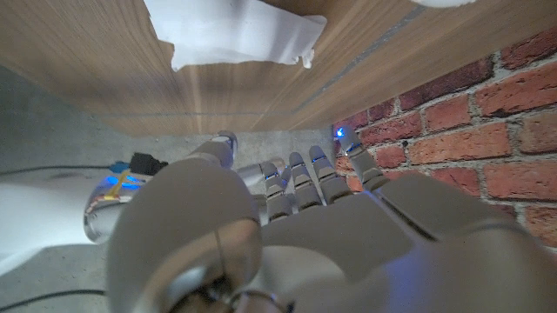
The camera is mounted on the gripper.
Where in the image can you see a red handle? I don't see any red handle in this image.
